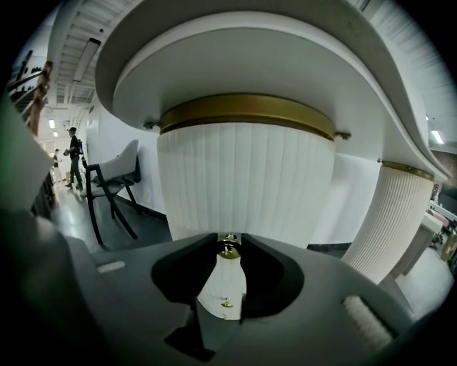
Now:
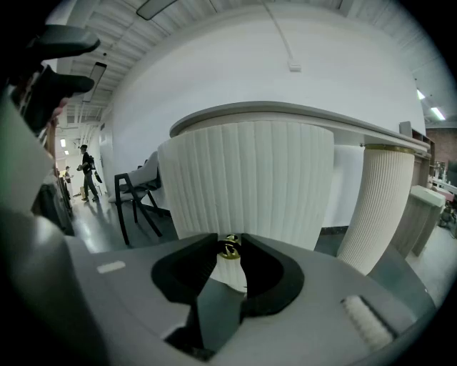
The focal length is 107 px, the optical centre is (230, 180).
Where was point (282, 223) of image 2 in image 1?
moved
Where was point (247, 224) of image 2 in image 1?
moved
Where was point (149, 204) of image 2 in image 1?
[129, 199]
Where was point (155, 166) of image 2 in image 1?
[133, 158]
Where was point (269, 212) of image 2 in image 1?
moved
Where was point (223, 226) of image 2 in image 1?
moved
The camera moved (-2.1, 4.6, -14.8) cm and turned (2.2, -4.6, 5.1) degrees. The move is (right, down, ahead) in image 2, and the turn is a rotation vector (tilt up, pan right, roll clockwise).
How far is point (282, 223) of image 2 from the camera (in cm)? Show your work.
Same point in image 1: it moved, so can't triangulate
Depth ≈ 9.8 cm
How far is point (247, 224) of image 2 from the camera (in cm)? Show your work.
Same point in image 1: it moved, so can't triangulate
Depth ≈ 9.8 cm
